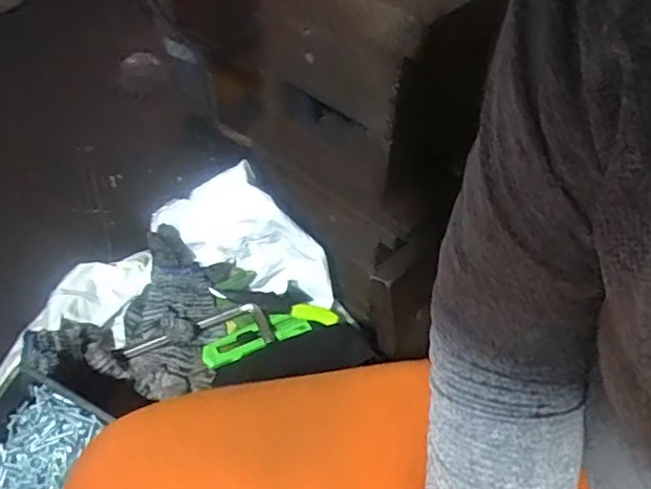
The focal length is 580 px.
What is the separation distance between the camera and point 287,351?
2.130 ft

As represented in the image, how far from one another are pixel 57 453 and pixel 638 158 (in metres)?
0.518

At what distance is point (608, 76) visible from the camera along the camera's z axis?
176mm

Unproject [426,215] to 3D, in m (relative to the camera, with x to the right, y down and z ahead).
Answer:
(0.098, -0.028, 0.581)

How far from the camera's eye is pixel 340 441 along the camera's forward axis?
0.366 m

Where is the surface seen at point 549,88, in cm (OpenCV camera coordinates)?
(7.3, -5.1, 19.6)

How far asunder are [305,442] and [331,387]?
0.050 meters

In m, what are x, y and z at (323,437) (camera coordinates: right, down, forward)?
(-0.002, 0.121, 0.367)

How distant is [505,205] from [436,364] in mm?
129

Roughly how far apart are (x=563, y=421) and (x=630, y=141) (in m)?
0.202

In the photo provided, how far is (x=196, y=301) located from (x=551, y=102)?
513 mm

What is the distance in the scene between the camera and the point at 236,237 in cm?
62.6

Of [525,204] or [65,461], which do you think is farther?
[65,461]

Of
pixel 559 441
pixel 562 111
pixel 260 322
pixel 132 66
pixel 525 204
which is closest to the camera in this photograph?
pixel 562 111

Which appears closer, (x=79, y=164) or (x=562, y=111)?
(x=562, y=111)

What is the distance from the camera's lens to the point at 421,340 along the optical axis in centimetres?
65.0

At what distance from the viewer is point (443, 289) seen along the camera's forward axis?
0.329 m

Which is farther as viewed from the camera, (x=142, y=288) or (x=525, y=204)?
(x=142, y=288)

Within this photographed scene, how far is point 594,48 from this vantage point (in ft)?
0.581

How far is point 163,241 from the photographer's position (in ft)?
2.131

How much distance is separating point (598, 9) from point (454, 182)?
15.55 inches

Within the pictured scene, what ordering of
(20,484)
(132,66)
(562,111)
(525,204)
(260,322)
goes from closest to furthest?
(562,111)
(525,204)
(20,484)
(260,322)
(132,66)

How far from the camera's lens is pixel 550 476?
32.1 centimetres
